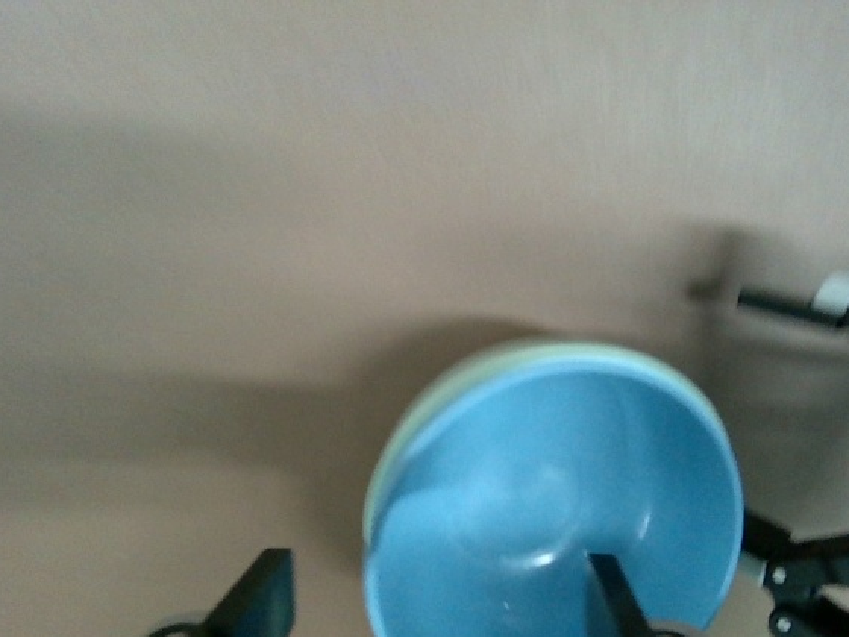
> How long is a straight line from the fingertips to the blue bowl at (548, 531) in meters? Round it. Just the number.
0.08
